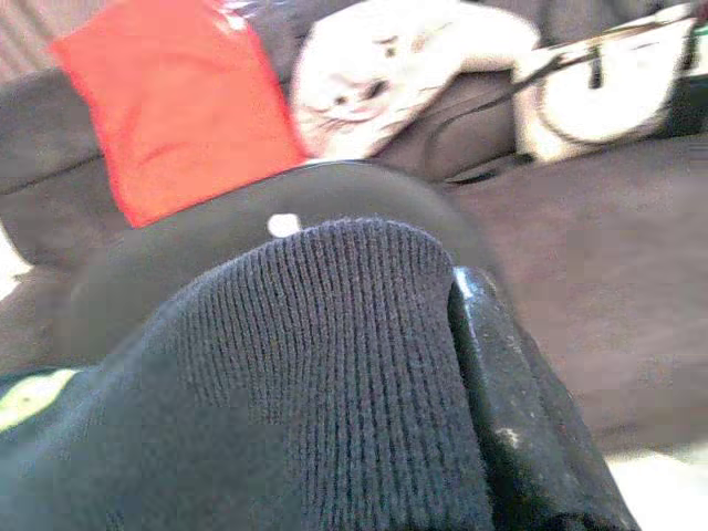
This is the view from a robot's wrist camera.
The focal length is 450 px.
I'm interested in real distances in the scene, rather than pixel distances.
(1) Distance, the spot at pixel (349, 47) to the spot at pixel (106, 131)? No need to be exact. Write numbers in words.
Solution: Fifty-one centimetres
(2) Let me know the depth of the spot at pixel (201, 79). No need to be exact. Write numbers in words.
Solution: Eighty-seven centimetres
(3) How far into the scene is the spot at pixel (402, 245), counting from the camera? No need to be exact. Write numbers in words.
Solution: Seven centimetres
(4) how far the spot at pixel (201, 79) from the spot at pixel (74, 86)
No need to be exact. Write numbers in words.
Solution: Thirty-one centimetres
(5) How much distance lies between the spot at pixel (48, 107) and the spot at pixel (402, 245), point to point? No need to be exact. Write numbers in words.
Solution: One hundred eighteen centimetres
(6) Checking: how far is the spot at pixel (48, 107) from my camera right now? No need to be exact. Write numbers in words.
Solution: Ninety-eight centimetres
(7) The spot at pixel (349, 47) is less than 200 centimetres from camera, true? Write 1 for yes and 0 for no.
Solution: 1
